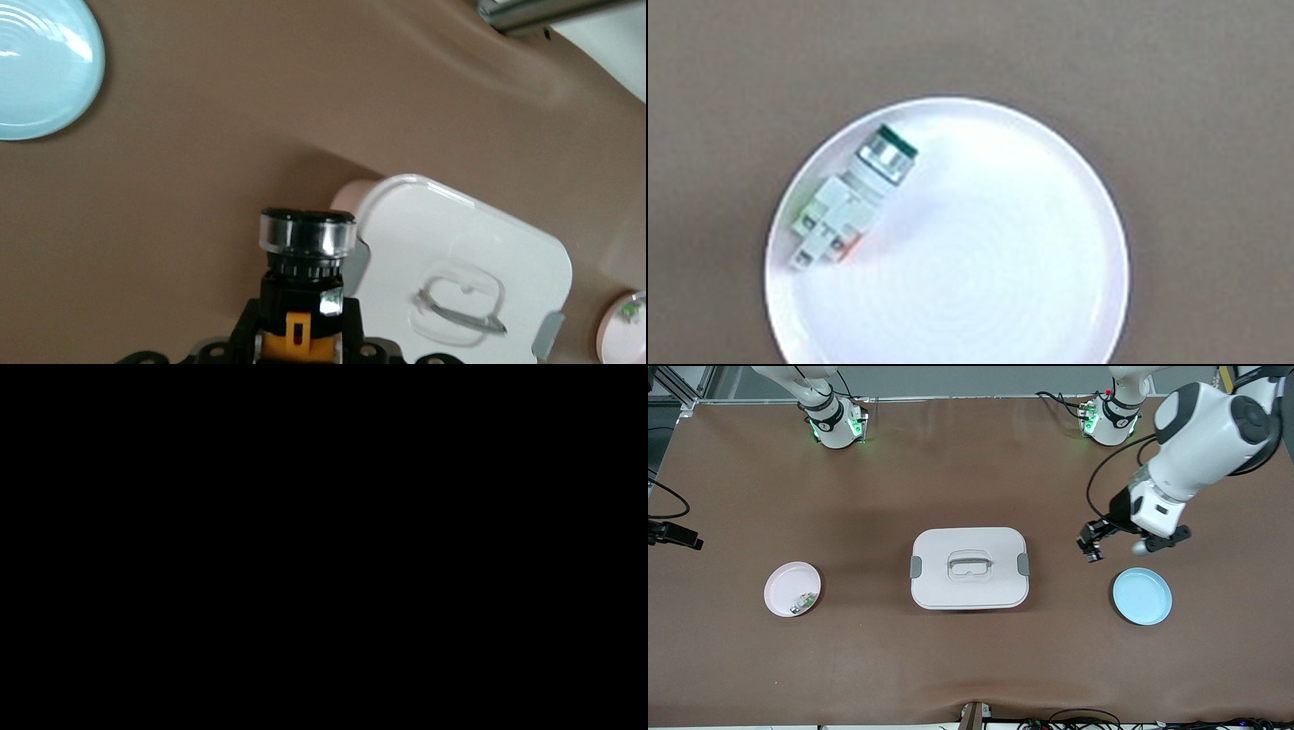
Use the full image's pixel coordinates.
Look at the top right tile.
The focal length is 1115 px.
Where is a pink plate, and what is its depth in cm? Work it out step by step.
Location: (1000, 325)
Edge pixels: (764, 278), (1128, 278)
Size in the image = 1128 - 764 = 364 px
Physical size ~ 18.7 cm
Depth = focal length * physical size / size in the image = 1115 * 18.7 / 364 = 57.3 cm
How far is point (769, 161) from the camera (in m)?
0.57
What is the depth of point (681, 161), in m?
0.57
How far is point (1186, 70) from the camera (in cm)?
57.2
